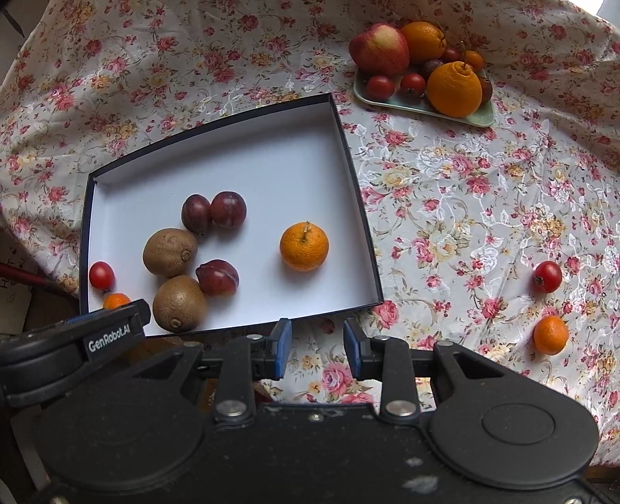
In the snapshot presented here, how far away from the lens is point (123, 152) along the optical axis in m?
0.322

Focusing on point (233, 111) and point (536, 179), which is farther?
point (233, 111)

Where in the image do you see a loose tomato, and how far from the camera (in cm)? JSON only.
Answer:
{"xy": [547, 276], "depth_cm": 22.1}

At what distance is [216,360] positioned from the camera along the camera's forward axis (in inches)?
3.37

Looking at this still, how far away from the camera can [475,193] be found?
275mm

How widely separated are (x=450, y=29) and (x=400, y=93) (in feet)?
0.495

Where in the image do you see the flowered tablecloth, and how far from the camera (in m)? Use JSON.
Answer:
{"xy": [446, 202], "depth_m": 0.274}

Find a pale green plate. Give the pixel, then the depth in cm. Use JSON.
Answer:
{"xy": [481, 116], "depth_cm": 30.0}

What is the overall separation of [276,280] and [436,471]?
23.6 cm

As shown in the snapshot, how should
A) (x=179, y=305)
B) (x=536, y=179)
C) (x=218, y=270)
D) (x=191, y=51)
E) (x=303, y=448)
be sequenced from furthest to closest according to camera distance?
(x=191, y=51), (x=536, y=179), (x=218, y=270), (x=179, y=305), (x=303, y=448)

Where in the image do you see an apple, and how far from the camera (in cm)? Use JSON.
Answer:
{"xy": [379, 49], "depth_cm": 26.6}

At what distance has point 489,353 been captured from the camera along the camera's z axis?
0.758 ft

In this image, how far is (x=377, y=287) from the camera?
228mm

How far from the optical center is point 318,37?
0.330m

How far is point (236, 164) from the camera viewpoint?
29.9 centimetres

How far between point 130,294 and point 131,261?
39 mm

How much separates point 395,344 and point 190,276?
0.216 meters

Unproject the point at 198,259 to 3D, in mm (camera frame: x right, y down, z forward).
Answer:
(-123, 5, 278)

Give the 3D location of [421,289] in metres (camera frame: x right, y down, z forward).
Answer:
(0.094, 0.032, 0.254)

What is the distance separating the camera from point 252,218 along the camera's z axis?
282 mm

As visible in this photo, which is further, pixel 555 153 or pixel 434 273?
pixel 555 153
